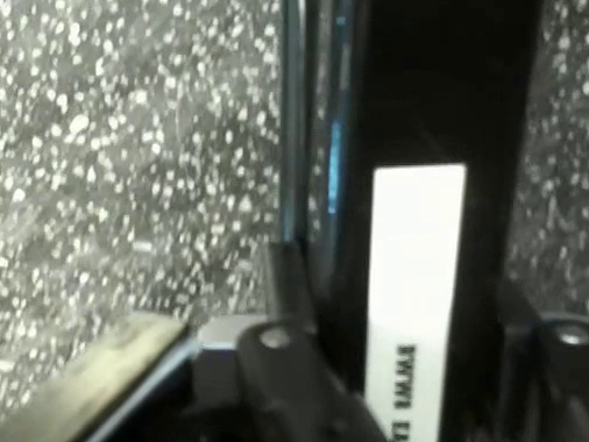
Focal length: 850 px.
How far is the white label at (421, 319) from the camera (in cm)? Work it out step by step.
True size ≈ 1.3 cm
Opposite edges: (367, 317), (452, 321)
Size in the image = √((452 − 367)² + (321 − 317)²) = 85 px
Depth = focal length × true size / size in the image = 850 × 1.3 / 85 = 13.0 cm
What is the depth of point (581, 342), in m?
0.125
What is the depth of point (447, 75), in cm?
11.7
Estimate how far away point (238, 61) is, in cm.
21.2
